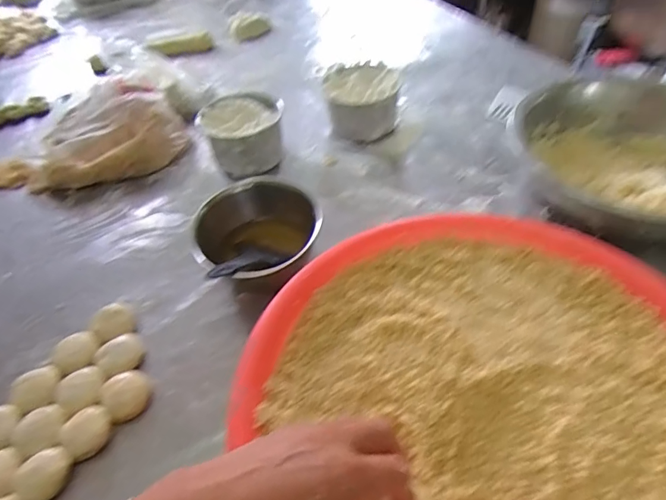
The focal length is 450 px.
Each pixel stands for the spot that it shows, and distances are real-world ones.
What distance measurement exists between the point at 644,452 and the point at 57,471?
1.890 feet

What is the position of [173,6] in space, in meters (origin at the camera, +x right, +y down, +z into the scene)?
(-0.453, -0.689, 1.274)

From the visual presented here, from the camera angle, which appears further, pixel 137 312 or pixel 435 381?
pixel 137 312

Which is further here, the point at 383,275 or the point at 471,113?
the point at 471,113

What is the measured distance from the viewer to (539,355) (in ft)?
1.366

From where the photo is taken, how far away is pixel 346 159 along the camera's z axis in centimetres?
81.3

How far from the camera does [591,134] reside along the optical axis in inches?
30.28

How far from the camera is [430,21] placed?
45.90 inches

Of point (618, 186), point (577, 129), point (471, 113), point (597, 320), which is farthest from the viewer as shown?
point (471, 113)

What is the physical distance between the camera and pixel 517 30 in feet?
7.135

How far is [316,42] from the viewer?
110.8 cm

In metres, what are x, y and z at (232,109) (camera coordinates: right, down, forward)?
(-0.179, -0.250, 0.803)

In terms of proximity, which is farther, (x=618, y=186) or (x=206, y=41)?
(x=206, y=41)

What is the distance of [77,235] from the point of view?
0.734 metres

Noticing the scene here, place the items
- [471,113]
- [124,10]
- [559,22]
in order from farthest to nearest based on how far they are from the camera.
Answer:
[559,22] → [124,10] → [471,113]

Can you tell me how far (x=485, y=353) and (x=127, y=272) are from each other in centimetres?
53.5

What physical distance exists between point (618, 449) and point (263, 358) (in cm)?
30.9

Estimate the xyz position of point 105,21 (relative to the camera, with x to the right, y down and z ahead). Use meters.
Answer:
(-0.614, -0.618, 1.215)

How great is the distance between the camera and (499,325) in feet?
1.444

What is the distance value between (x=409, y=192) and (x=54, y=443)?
59.3cm

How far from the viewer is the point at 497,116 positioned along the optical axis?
0.873 metres

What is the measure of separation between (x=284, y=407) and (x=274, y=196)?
320 mm

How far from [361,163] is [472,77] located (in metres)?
0.383
